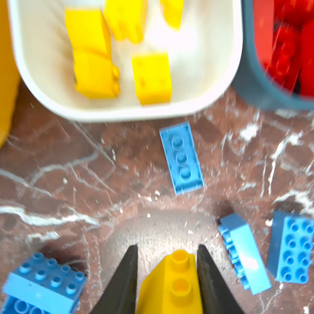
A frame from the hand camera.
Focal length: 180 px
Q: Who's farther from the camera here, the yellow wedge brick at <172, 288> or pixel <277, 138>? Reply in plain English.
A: That would be pixel <277, 138>.
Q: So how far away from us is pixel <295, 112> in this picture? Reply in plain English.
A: 18.8 centimeters, roughly.
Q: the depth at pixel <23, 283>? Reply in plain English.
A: I'd estimate 17.2 centimeters.
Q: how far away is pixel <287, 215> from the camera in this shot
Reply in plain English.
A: Depth: 17.8 centimeters.
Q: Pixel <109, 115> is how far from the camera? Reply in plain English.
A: Around 13.0 centimeters.
